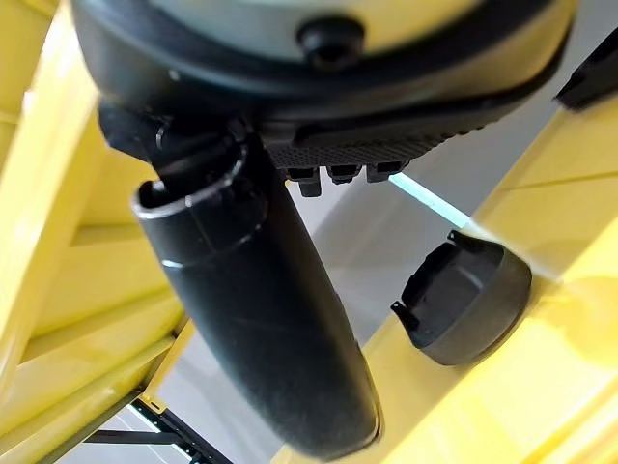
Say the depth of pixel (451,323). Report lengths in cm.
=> 25.2 cm
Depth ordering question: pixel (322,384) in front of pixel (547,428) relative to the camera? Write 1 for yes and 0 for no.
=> 1
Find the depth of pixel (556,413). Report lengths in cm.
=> 17.2 cm
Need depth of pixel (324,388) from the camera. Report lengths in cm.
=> 7.5 cm
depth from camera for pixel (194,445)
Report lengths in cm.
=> 75.2 cm
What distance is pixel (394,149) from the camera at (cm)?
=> 7.4 cm
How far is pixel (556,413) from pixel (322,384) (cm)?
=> 18.8 cm
